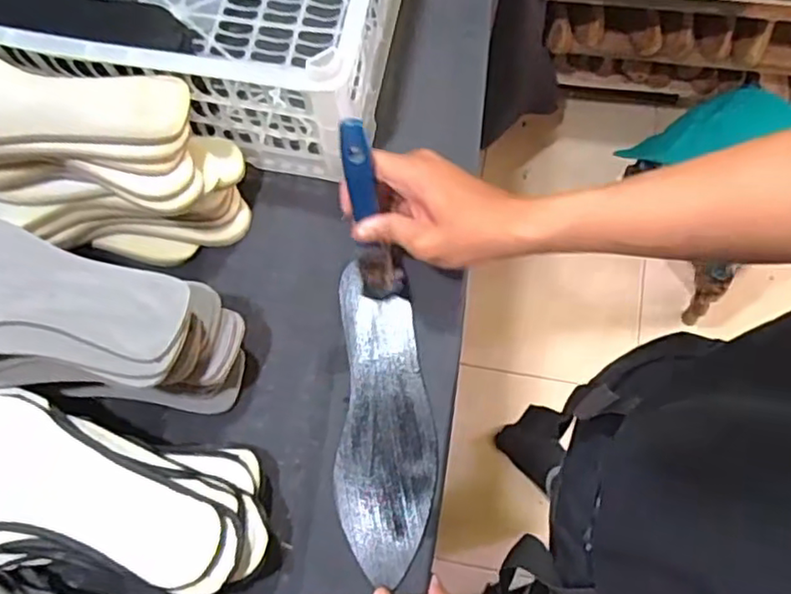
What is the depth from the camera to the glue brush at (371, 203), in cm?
50.1
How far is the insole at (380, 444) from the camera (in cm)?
52.4
